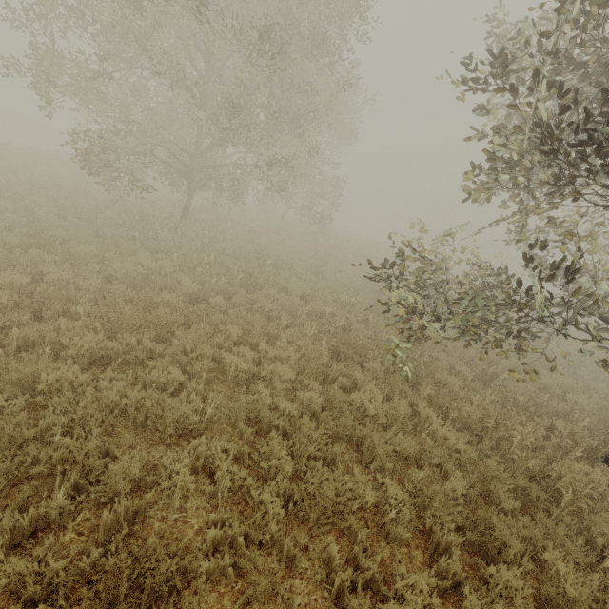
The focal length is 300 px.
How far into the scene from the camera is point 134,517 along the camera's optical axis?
10.6 feet

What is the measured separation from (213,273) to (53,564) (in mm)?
7508

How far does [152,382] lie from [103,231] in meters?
7.90

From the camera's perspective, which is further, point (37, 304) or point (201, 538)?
point (37, 304)

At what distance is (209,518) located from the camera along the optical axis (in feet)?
11.1

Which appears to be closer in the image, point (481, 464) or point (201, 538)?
point (201, 538)

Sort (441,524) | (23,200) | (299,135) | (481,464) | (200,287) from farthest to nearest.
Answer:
(299,135) > (23,200) > (200,287) > (481,464) > (441,524)

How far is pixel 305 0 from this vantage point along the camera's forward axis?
1065 cm

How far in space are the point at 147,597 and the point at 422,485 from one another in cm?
344

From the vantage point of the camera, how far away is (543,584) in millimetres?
3816

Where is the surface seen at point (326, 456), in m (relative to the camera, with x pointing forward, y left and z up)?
(4.57, -0.34, -2.28)

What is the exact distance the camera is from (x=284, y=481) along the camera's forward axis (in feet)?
12.4

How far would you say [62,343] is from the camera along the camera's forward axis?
5.05 m

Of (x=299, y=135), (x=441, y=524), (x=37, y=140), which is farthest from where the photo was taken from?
(x=37, y=140)

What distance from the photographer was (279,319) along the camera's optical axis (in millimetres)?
9062

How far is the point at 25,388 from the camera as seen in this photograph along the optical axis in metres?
4.09

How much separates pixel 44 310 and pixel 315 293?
761 centimetres

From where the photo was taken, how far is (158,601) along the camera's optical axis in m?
2.75

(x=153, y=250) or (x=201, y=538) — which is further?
(x=153, y=250)

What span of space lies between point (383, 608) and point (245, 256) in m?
11.6

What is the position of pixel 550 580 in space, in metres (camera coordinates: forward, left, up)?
(4.11, -3.32, -3.73)

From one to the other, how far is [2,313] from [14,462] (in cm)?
346
